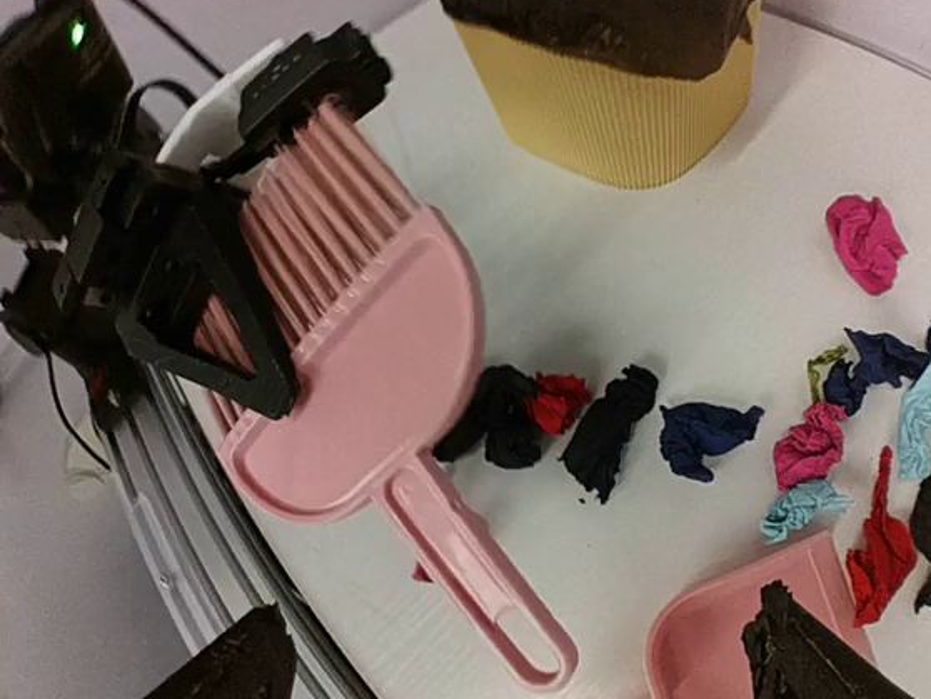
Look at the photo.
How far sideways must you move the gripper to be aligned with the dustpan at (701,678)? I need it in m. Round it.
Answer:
0.10 m to the right, approximately.
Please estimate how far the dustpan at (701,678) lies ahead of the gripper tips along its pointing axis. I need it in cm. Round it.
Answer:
Estimated 10 cm.
